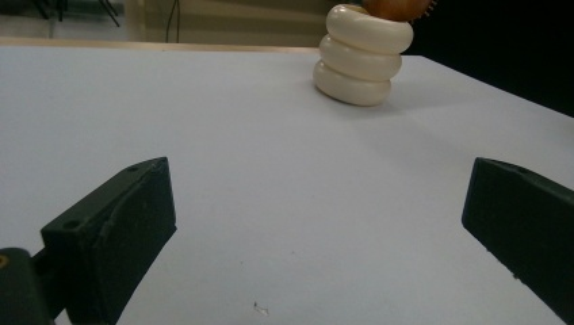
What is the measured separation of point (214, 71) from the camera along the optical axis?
1.212 ft

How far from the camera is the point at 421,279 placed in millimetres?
168

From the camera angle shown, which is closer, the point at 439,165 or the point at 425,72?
the point at 439,165

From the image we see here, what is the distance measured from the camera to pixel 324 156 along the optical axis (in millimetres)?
256

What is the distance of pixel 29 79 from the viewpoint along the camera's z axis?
0.869 ft

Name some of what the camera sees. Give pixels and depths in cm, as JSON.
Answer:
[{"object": "cup", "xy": [363, 56], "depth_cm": 33.0}]

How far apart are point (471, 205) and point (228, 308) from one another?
4.29 inches

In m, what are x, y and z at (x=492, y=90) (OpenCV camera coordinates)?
(0.392, -0.139, 0.557)

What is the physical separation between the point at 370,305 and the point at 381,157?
6.03 inches

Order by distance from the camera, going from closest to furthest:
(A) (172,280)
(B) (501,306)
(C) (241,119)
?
(A) (172,280), (B) (501,306), (C) (241,119)

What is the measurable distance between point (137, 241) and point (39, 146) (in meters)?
0.186

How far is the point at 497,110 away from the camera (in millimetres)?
465

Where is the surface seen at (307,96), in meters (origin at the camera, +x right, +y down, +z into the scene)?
(0.025, -0.080, 0.358)

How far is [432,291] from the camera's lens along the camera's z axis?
6.38 inches

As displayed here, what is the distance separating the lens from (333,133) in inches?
11.59

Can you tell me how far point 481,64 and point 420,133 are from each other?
21.37 inches

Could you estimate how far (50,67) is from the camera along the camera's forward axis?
0.292 m

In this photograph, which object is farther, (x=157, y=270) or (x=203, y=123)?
(x=203, y=123)
